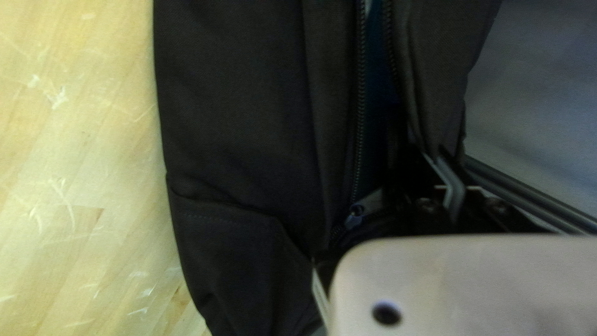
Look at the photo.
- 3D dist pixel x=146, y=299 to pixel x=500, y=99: 26 inches
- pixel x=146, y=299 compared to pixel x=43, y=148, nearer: Pixel x=43, y=148
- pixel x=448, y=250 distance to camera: 3 inches
